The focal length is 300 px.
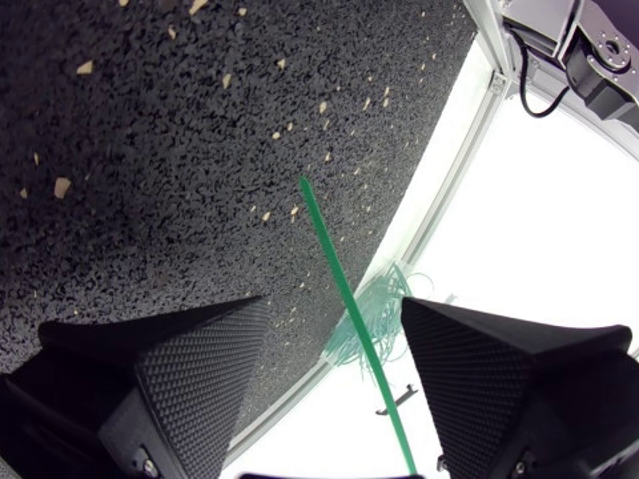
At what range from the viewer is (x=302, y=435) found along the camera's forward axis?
21.46 inches

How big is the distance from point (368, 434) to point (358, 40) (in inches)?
27.85

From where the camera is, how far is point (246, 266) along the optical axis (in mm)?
155

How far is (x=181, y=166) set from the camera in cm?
8.7

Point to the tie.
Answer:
(326, 238)

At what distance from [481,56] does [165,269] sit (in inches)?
18.01

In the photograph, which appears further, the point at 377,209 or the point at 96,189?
the point at 377,209

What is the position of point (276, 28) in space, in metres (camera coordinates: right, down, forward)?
(-0.015, -0.067, 0.079)

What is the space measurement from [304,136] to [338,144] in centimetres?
3.2

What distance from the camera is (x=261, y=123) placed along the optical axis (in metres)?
0.104

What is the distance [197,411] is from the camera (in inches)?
2.56

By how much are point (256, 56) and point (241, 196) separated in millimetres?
57

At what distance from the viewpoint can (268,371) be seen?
316 mm

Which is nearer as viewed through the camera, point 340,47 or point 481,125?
point 340,47

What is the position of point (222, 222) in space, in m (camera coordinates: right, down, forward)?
(-0.040, -0.007, 0.120)

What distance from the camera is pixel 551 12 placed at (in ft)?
0.438

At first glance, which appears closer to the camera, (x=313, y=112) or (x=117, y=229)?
(x=117, y=229)

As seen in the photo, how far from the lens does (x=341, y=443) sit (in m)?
0.546
